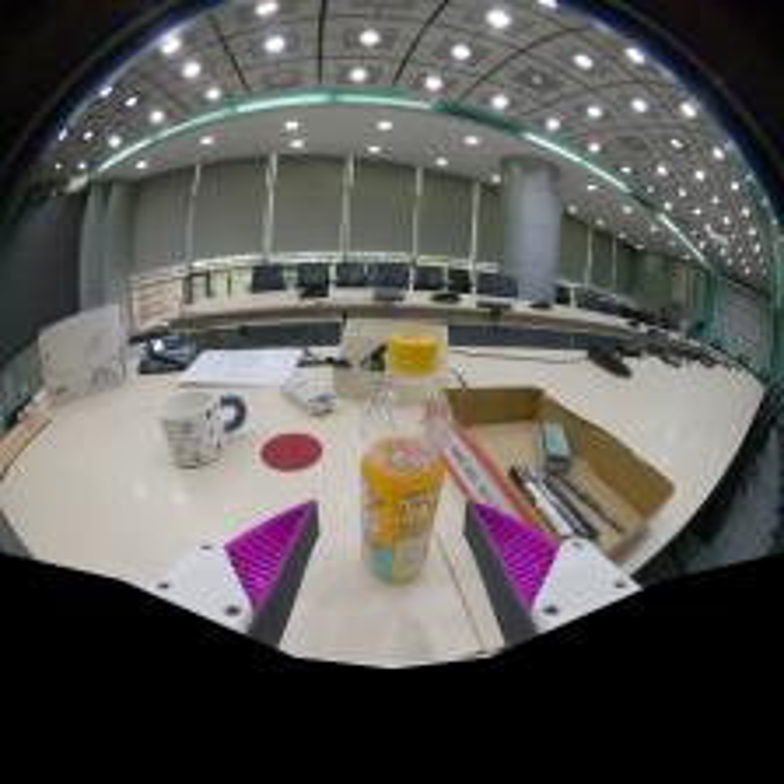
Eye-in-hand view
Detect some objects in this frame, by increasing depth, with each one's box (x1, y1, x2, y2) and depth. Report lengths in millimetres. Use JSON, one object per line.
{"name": "orange juice bottle", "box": [360, 332, 452, 581], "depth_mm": 177}
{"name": "white mug", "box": [158, 392, 245, 469], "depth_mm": 335}
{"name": "red round coaster", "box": [262, 434, 322, 472], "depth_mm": 407}
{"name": "cardboard box tray", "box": [444, 388, 676, 556], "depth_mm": 510}
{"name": "white remote control", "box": [284, 378, 336, 416], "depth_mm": 526}
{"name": "white box", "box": [332, 318, 448, 399], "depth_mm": 636}
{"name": "white paper sheet", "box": [178, 350, 301, 388], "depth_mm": 678}
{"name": "black office chair", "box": [578, 290, 602, 312], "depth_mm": 3274}
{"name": "black office chair", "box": [476, 273, 518, 298], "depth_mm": 3401}
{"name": "black office chair", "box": [252, 266, 287, 290], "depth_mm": 4143}
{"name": "black office chair", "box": [298, 262, 329, 290], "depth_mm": 4460}
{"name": "black office chair", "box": [371, 262, 410, 290], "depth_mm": 4801}
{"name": "black office chair", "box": [336, 262, 368, 287], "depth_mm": 4844}
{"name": "black office chair", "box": [413, 266, 444, 290], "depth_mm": 5336}
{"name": "black office chair", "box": [448, 270, 472, 294], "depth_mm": 5668}

